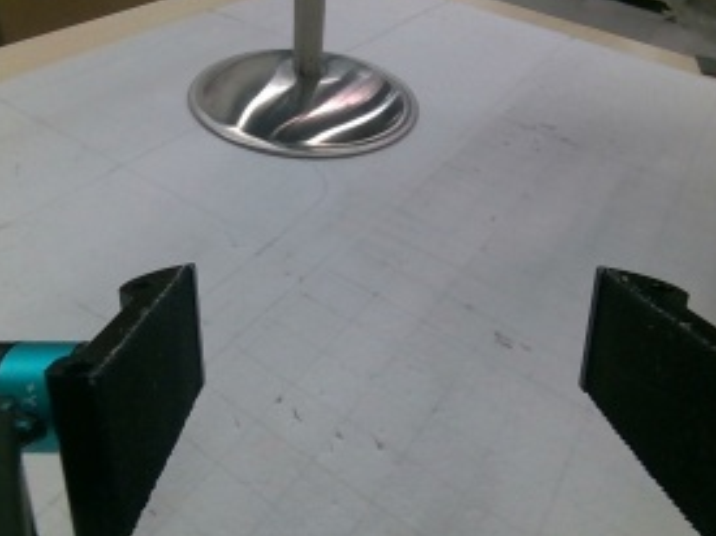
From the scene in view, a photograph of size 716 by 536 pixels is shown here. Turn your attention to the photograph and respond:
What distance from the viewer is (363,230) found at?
0.280 meters

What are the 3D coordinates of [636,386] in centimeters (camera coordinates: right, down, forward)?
(4.4, 1.9, 9.1)

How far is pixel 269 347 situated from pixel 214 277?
0.152ft

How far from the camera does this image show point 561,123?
15.41 inches

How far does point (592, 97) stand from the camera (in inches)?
16.86

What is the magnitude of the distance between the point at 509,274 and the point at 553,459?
0.095 metres

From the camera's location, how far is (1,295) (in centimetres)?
22.3

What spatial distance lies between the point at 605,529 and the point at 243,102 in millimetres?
294

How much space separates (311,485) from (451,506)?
46 mm

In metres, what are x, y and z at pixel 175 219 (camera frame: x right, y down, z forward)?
(-0.088, -0.023, 0.270)

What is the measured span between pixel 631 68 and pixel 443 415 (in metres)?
0.403

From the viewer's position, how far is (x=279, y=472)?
7.20 inches

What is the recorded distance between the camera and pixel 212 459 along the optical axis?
184mm

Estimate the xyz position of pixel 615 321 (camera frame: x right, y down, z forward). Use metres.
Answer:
(0.043, 0.009, 0.097)

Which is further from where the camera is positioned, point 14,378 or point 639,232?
point 639,232

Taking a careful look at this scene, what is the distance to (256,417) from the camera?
0.646ft

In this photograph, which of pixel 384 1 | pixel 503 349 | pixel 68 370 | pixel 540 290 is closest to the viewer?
pixel 68 370

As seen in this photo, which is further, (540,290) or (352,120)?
(352,120)

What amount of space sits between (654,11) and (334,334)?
327.1cm

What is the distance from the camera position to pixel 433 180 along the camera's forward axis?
0.320 metres

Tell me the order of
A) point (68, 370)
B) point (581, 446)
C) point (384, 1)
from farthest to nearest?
point (384, 1) > point (581, 446) > point (68, 370)

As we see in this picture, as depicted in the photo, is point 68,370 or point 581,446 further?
point 581,446

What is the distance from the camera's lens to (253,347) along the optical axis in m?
0.219
